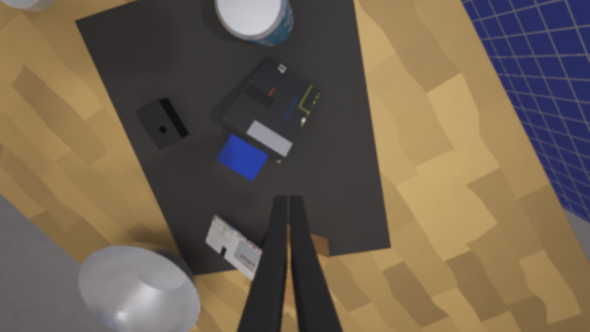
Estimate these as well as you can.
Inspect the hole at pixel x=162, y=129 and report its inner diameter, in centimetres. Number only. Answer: 1.2
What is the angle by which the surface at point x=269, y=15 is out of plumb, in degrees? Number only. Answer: 90
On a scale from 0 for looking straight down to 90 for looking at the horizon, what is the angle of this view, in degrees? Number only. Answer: 23
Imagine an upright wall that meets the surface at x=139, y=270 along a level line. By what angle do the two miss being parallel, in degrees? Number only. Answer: 89
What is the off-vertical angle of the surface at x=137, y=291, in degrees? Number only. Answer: 48
